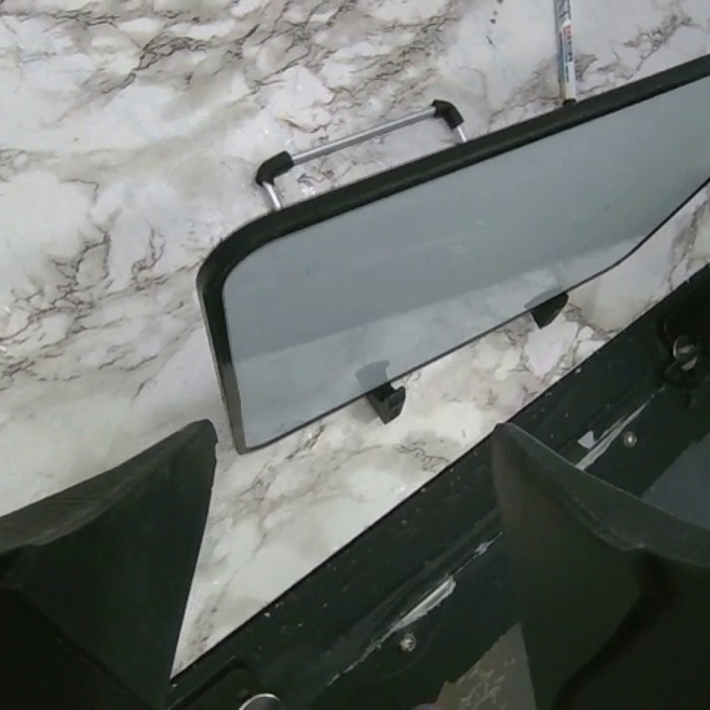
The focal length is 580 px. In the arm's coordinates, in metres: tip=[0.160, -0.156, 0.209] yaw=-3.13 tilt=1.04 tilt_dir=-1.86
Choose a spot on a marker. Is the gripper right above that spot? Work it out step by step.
Marker: at (562, 52)
Going straight down, the gripper lands at: (239, 427)
Offset right in the image ≈ 0.261 m
Offset up in the image ≈ 0.291 m
Image right, in the arm's axes = (cos(yaw), sin(yaw)) = (cos(-3.13), sin(-3.13)) = (-1.000, -0.012)
Image up, in the arm's axes = (-sin(yaw), cos(yaw)) = (0.012, -1.000)
Move = offset right × image right + offset up × image up = 0.261 × (-1.000, -0.012) + 0.291 × (0.012, -1.000) = (-0.258, -0.294) m
Target = tip + move = (0.160, -0.156) + (-0.258, -0.294) = (-0.098, -0.450) m
Distance to move = √((-0.258)² + (-0.294)²) = 0.391 m
Lined up (within 0.02 m)? 0.391 ≥ 0.02, so no
